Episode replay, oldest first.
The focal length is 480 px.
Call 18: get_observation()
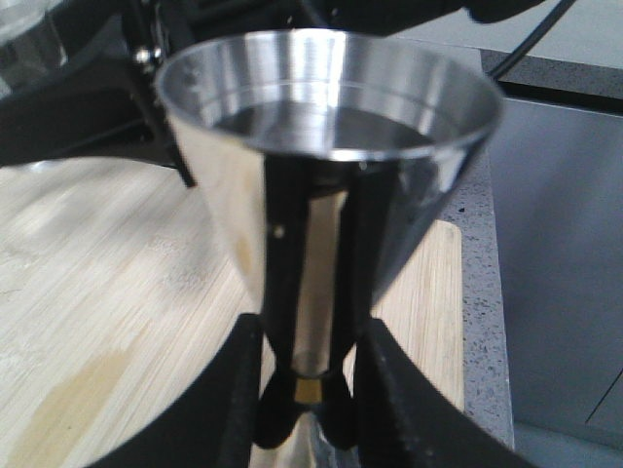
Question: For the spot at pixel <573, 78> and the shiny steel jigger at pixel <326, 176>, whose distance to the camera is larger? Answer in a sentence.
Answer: I'd go with the spot at pixel <573, 78>.

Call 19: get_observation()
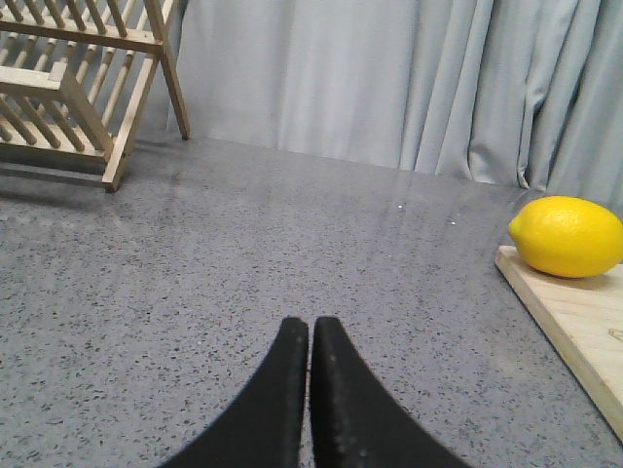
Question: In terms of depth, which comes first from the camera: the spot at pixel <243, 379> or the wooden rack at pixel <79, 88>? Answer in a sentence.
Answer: I'd say the spot at pixel <243, 379>.

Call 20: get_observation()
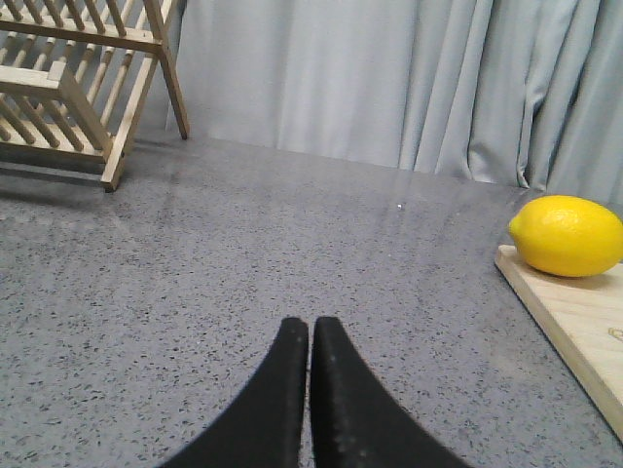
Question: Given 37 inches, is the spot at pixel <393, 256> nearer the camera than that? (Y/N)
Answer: Y

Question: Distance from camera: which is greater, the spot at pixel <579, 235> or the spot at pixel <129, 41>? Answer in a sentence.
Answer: The spot at pixel <129, 41> lies farther out.

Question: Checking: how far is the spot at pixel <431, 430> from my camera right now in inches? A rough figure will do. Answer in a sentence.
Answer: It's 9 inches away.

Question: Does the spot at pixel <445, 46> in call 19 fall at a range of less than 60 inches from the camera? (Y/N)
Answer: Y

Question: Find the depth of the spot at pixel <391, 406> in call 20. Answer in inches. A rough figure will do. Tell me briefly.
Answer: Roughly 3 inches.

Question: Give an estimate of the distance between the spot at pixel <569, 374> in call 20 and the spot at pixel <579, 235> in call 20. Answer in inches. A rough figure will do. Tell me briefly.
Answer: 4 inches

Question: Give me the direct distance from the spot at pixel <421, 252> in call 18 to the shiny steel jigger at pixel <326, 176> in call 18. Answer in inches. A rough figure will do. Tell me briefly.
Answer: 8 inches or so.

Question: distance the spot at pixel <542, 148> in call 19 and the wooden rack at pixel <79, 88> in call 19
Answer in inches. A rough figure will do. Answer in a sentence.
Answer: The distance is about 25 inches.

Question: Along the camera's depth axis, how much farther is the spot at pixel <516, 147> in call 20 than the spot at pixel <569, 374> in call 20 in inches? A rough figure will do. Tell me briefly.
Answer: About 17 inches.

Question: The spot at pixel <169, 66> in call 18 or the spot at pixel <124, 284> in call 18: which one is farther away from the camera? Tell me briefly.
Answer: The spot at pixel <124, 284> in call 18, I'd say.

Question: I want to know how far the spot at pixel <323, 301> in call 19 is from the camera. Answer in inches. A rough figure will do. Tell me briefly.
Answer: Around 13 inches.

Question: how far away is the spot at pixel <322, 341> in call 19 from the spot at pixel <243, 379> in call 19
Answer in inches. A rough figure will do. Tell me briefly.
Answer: About 7 inches apart.

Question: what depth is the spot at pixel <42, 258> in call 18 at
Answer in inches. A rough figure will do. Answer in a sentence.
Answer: It's about 9 inches away.

